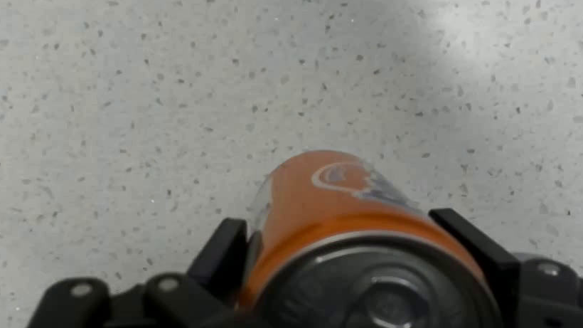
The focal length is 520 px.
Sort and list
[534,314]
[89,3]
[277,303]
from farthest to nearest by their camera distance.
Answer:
[89,3] > [277,303] > [534,314]

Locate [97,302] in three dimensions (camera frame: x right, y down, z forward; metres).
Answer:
(-0.041, 0.030, 0.106)

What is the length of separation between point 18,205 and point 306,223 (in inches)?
5.83

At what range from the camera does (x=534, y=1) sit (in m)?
0.21

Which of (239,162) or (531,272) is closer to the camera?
(531,272)

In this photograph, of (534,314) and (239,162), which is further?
(239,162)

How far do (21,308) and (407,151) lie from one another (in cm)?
18.1

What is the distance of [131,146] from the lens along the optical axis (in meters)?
0.21

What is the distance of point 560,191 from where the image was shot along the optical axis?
0.722 feet

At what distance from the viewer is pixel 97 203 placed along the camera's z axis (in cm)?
21.3

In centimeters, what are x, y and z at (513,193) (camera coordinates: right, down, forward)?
(8.9, 1.2, 22.0)

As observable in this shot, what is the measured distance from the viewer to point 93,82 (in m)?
0.20

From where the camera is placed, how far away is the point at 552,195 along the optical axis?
220mm

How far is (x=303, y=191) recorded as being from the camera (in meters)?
0.15

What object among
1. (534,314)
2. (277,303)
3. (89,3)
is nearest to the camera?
(534,314)

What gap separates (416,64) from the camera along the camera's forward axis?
0.21 meters

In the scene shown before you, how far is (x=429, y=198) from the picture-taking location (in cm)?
21.9

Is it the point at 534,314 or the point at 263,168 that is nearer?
the point at 534,314

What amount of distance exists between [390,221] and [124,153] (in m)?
0.13

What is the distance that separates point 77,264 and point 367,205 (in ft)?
0.48

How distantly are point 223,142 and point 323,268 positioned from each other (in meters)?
0.10

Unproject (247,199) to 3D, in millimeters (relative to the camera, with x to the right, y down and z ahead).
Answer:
(-19, 15, 215)

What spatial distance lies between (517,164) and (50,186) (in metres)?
0.19
